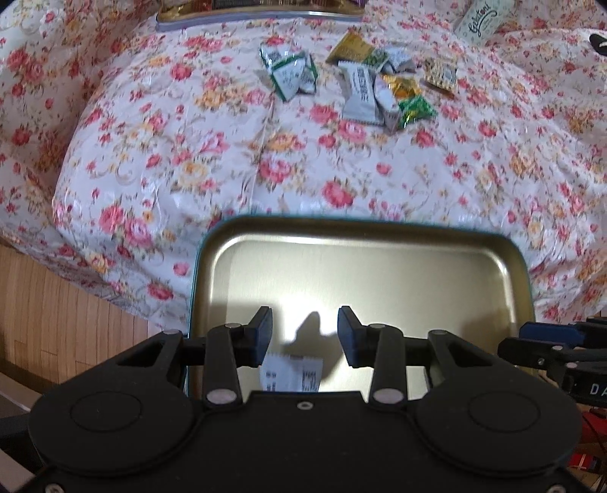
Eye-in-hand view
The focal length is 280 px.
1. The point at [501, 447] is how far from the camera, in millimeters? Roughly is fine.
35
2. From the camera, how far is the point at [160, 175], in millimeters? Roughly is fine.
218
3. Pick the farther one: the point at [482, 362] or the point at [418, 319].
point at [418, 319]
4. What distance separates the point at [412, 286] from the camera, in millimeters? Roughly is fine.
240
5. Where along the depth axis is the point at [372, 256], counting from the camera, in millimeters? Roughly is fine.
242
